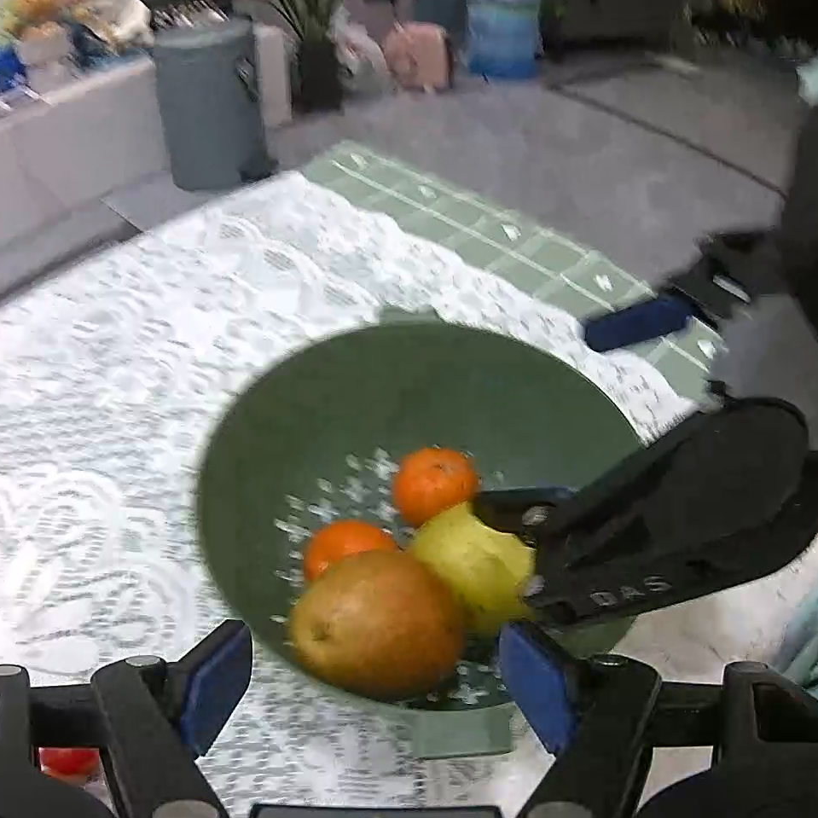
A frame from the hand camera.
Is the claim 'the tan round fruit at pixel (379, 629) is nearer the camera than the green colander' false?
No
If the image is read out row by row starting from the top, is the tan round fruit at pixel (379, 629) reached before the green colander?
No
